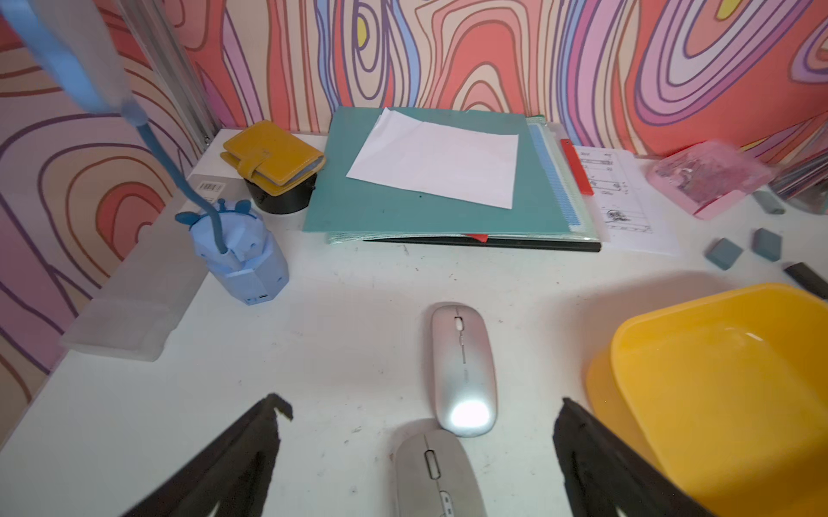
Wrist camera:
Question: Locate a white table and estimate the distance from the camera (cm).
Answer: (357, 313), 30.4 cm

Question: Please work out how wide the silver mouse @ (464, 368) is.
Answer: For the silver mouse @ (464, 368), the width is 5.6 cm.

